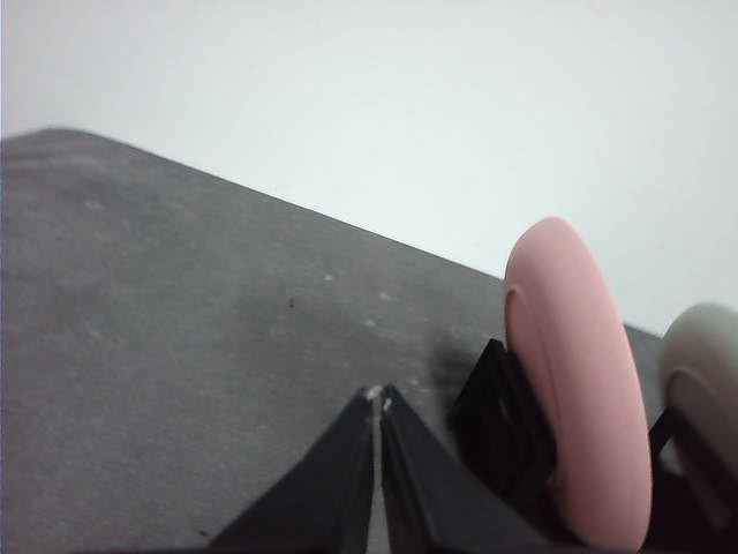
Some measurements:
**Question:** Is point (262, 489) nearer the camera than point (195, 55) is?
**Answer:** Yes

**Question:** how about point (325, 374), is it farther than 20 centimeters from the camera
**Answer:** Yes

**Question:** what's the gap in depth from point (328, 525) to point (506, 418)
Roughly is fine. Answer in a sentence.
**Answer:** The range offset of point (506, 418) beyond point (328, 525) is 26 centimeters.

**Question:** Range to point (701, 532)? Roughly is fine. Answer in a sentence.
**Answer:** The estimated depth of point (701, 532) from the camera is 35 centimeters.

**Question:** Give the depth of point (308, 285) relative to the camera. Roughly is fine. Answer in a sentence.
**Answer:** The depth of point (308, 285) is 53 centimeters.

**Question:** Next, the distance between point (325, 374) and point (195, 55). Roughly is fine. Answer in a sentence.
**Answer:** The real-world distance between point (325, 374) and point (195, 55) is approximately 47 centimeters.

